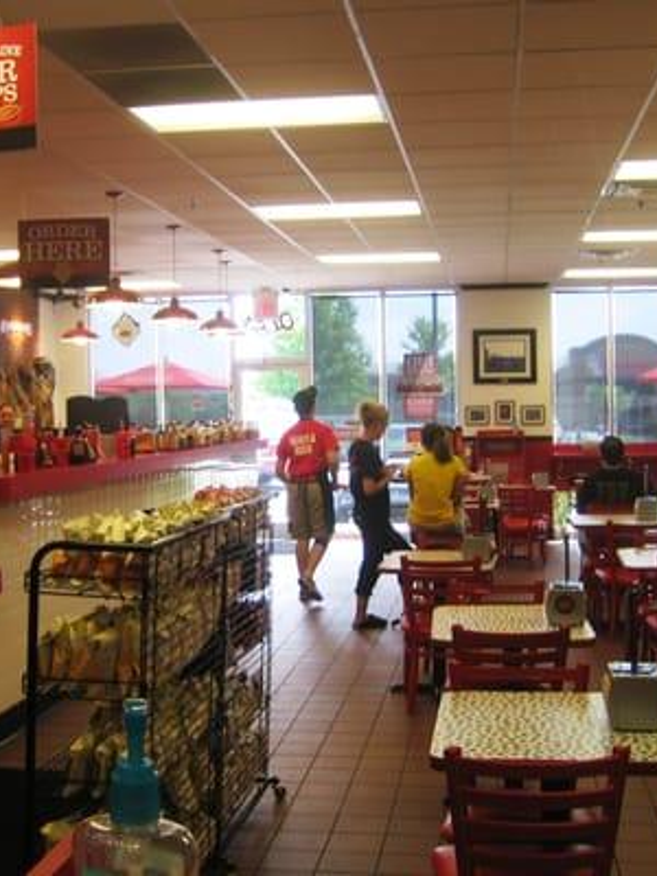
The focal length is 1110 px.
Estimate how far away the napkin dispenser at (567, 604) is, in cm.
452.3
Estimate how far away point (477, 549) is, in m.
6.34
